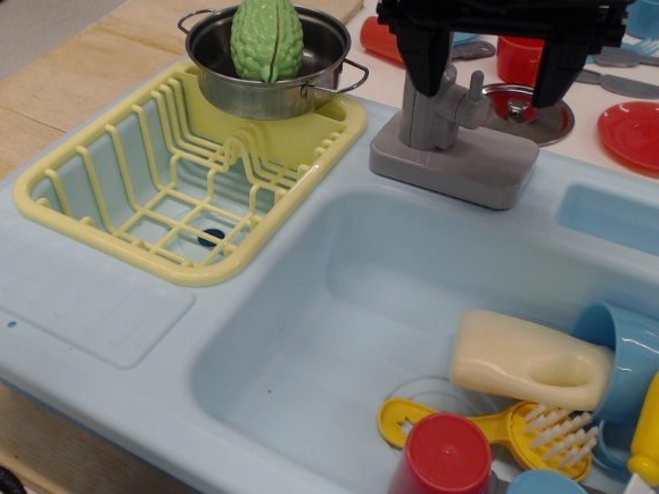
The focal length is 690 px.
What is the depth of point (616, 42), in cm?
28.1
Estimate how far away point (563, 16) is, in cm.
28.2
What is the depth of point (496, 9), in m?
0.272
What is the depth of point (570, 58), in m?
0.284
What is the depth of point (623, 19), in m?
0.276
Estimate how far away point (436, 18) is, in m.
0.299
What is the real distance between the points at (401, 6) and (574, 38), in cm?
7.4
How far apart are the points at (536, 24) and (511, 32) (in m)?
0.011
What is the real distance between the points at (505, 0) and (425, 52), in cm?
4.6
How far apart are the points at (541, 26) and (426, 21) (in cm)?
4.7
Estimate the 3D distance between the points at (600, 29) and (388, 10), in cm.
8.7
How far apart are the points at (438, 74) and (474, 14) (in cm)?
4.6
